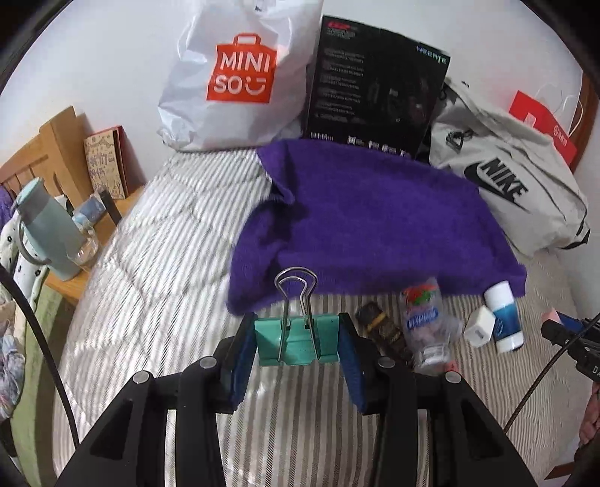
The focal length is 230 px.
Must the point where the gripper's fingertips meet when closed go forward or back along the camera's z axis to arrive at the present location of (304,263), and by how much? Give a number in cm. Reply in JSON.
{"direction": "forward", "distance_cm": 4.7}

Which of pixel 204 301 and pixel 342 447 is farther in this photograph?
pixel 204 301

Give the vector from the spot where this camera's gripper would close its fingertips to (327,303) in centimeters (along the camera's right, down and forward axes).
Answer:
(2.8, 0.4, 6.7)

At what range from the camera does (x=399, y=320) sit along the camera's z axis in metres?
0.193

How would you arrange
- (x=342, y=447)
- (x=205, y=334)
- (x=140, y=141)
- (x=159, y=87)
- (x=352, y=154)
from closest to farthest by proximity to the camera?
(x=342, y=447) → (x=205, y=334) → (x=352, y=154) → (x=159, y=87) → (x=140, y=141)

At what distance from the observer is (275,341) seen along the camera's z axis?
0.107 m

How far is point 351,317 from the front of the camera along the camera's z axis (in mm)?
192

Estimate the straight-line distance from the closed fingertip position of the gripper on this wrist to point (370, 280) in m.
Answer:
0.086

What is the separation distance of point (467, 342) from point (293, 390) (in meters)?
0.181

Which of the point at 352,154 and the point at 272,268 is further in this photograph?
the point at 352,154

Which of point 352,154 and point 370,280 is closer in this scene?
point 370,280

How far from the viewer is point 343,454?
0.121 metres

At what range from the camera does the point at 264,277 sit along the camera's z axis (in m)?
0.167

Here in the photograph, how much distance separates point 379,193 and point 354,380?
0.273 m

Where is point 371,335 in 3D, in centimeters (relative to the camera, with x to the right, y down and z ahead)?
(6.3, 6.4, 17.9)

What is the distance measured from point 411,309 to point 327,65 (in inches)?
13.69

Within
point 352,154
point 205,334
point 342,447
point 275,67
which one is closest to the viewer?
point 342,447

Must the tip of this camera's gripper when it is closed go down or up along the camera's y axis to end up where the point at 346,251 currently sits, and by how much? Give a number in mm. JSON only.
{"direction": "up", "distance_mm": 43}

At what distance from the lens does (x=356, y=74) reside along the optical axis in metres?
0.258

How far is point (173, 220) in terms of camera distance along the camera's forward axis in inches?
9.51

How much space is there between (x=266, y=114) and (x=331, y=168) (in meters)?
0.124

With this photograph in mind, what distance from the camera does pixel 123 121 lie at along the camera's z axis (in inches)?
15.51

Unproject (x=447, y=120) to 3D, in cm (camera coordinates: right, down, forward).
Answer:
(27.3, -25.2, 29.1)

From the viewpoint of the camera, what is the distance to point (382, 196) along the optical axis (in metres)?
0.288

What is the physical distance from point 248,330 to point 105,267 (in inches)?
8.61

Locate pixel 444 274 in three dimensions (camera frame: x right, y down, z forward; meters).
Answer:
(0.137, 0.014, 0.181)

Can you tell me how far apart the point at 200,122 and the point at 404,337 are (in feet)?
1.210
